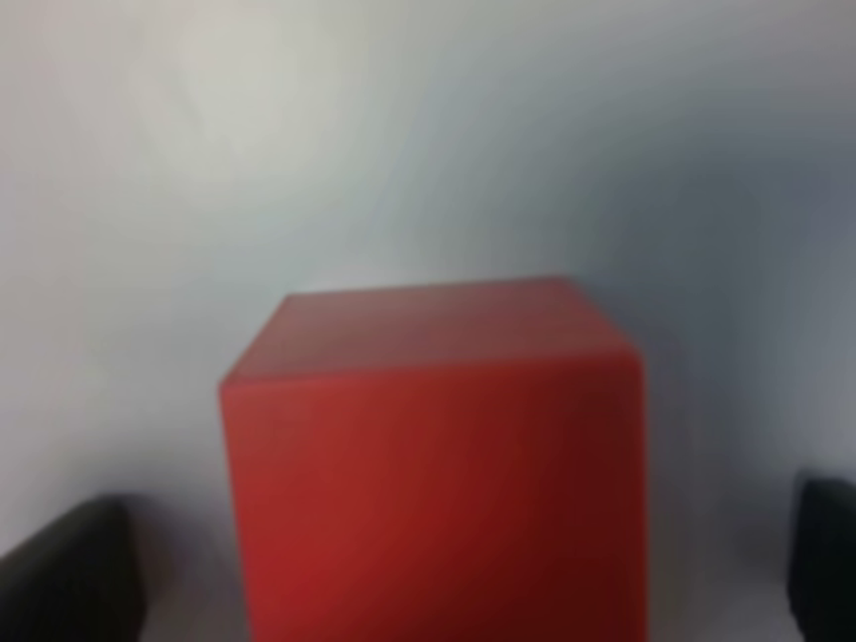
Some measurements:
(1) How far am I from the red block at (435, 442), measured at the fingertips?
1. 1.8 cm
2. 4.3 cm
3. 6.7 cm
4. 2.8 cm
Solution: 2
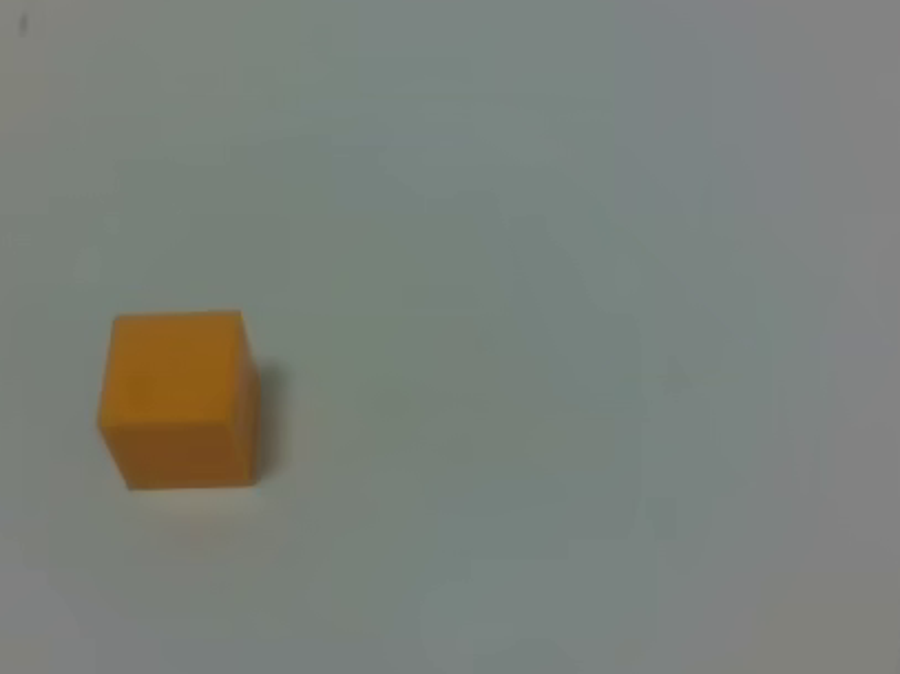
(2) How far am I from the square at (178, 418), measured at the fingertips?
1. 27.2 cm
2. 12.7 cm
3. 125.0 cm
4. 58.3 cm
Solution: 1
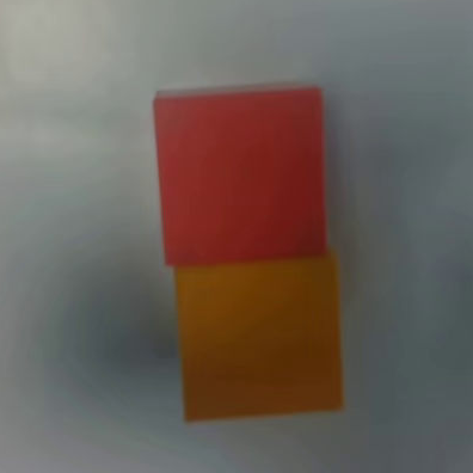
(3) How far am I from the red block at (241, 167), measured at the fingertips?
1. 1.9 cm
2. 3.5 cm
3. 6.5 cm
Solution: 3
